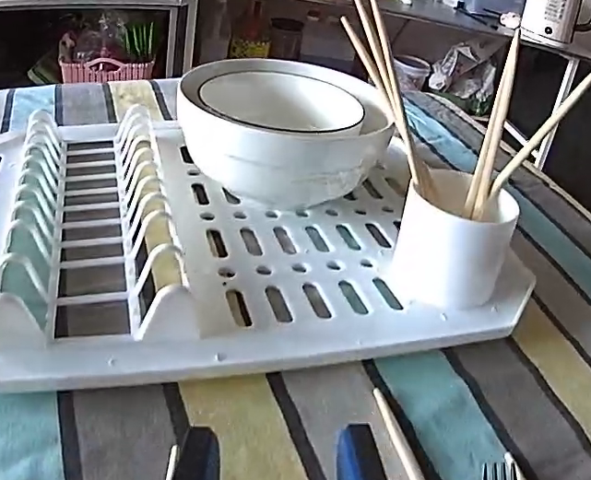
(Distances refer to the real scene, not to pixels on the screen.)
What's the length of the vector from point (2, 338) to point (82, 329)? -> ~4.6 centimeters
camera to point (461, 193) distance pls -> ~34.8 centimeters
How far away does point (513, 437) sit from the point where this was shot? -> ~26.6 centimeters
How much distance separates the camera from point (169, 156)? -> ~44.8 centimeters
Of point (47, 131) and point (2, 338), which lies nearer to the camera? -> Point (2, 338)
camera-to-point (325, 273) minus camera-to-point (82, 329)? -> ~7.0 centimeters
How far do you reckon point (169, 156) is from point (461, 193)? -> ~23.2 centimeters
